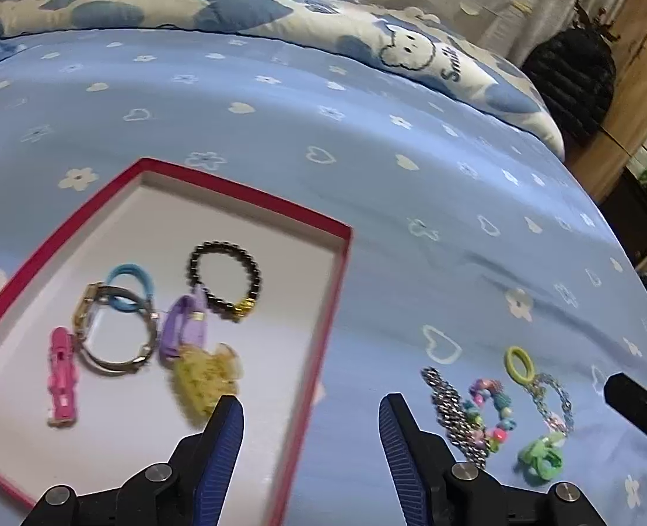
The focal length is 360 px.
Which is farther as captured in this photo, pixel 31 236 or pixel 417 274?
pixel 417 274

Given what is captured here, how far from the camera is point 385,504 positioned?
0.18 metres

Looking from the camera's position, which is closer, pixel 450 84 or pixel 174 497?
pixel 174 497

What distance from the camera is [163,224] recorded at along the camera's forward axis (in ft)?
0.94

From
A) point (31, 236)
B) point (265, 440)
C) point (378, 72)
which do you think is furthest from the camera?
point (378, 72)

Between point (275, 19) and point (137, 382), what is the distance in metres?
0.92

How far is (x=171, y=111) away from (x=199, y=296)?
0.32 metres

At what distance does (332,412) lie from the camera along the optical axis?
217 mm

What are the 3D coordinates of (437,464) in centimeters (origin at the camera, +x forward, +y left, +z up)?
(7.5, -2.9, -4.9)

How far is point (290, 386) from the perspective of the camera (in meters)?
0.22

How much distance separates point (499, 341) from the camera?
1.039ft

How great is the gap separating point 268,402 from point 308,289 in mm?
103

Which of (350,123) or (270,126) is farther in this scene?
(350,123)

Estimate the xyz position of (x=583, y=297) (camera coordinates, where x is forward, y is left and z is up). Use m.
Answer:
(0.437, -0.393, -0.037)

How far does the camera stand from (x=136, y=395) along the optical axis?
0.18m

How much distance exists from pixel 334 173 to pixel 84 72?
502mm

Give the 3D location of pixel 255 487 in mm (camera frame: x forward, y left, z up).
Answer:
(168, 37, -122)

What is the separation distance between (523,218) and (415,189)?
226 mm

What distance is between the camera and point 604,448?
0.825ft

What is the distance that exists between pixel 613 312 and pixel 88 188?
72.9 cm

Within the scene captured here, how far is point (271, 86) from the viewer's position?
1.857ft

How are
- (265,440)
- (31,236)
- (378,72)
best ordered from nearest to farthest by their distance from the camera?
(265,440) → (31,236) → (378,72)

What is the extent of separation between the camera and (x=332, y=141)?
1.557ft
